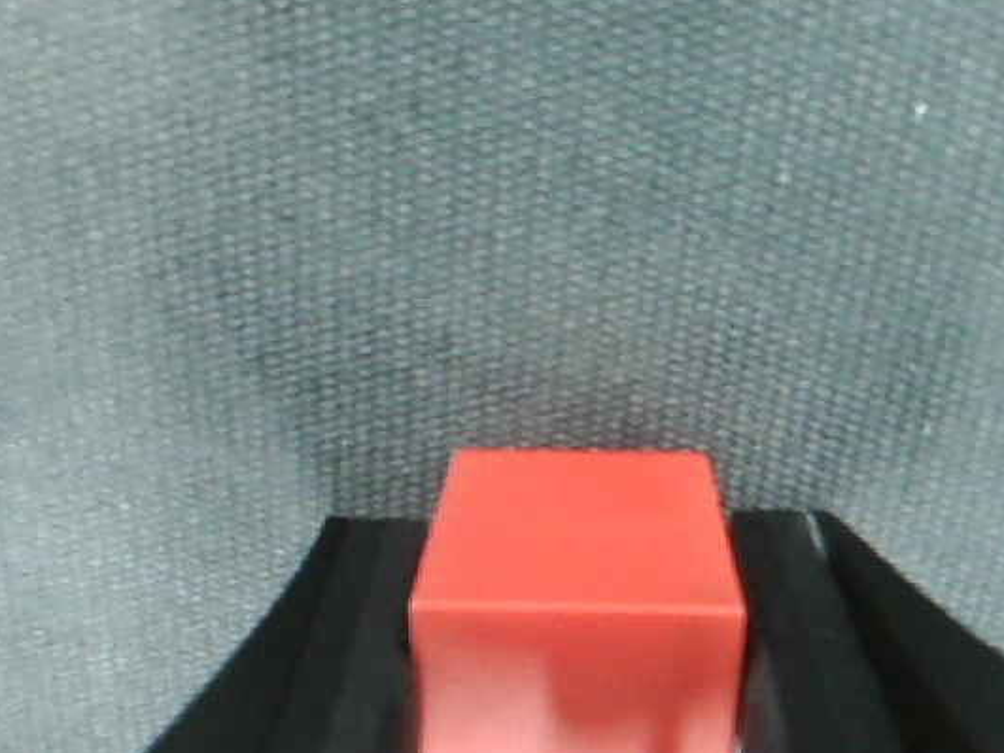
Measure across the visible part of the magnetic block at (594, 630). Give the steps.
Actual size ~ 3.3 cm
Opposite edges: (411, 630), (744, 630)
Apparent size = 744 - 411 = 333 px
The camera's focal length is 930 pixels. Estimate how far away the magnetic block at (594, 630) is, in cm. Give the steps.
Depth = focal length * actual size / apparent size = 930 * 3.3 / 333 = 9.2 cm
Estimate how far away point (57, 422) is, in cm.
12.2
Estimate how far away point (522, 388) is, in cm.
11.9
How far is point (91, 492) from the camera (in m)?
0.126
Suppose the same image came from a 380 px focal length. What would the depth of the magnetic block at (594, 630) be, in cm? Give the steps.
Depth = focal length * actual size / apparent size = 380 * 3.3 / 333 = 3.8 cm
